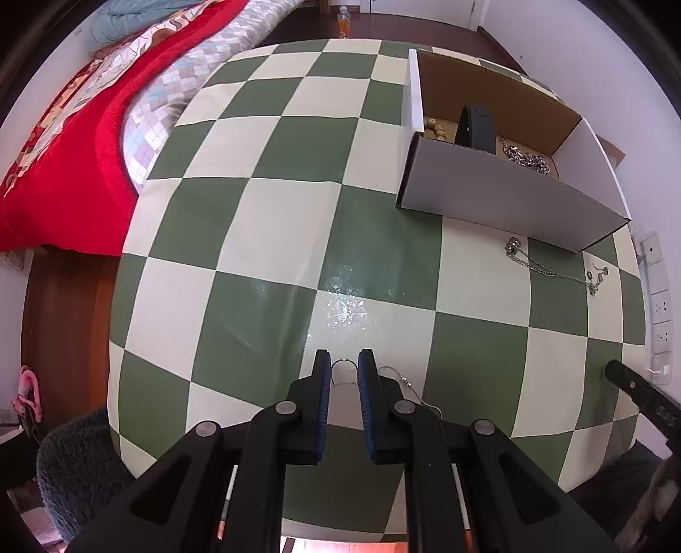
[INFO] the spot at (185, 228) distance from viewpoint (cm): 18
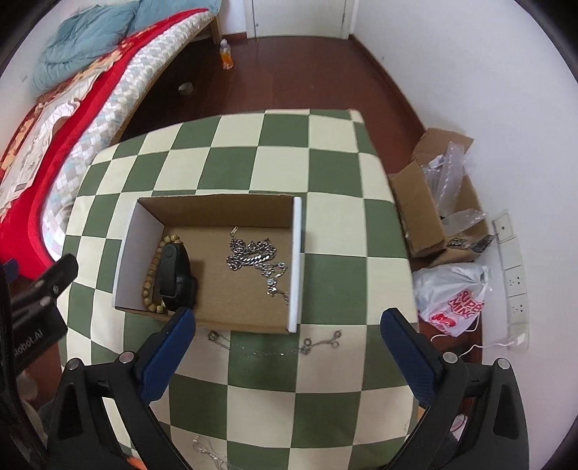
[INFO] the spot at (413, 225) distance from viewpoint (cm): 62
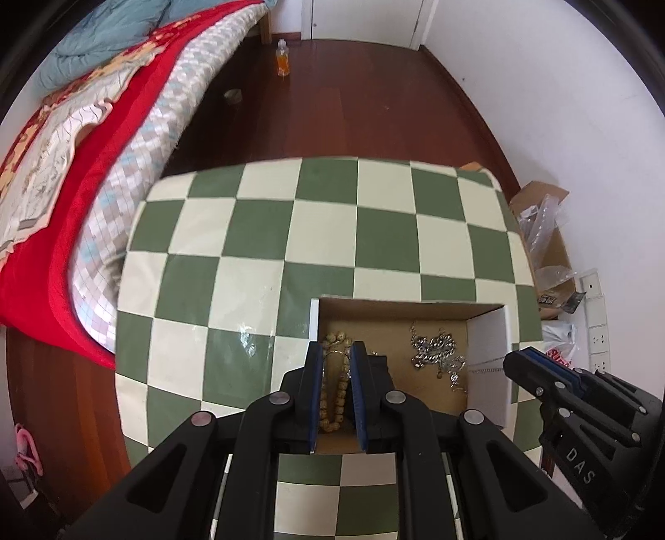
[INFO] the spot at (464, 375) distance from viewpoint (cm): 24
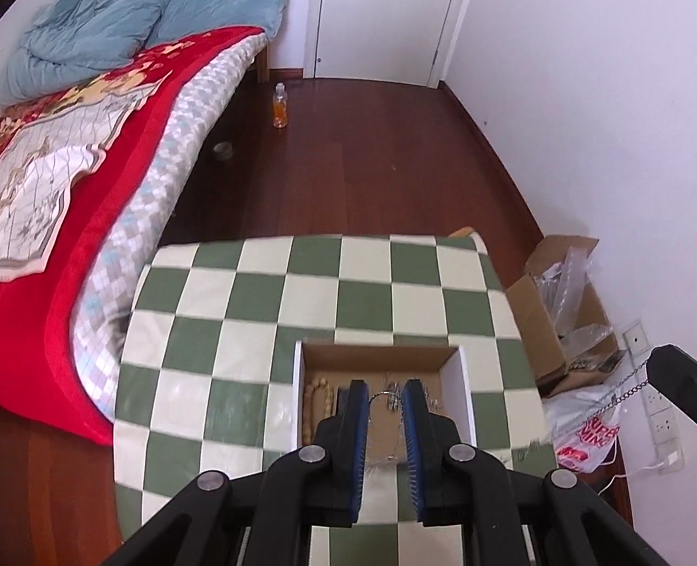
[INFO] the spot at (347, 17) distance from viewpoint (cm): 156
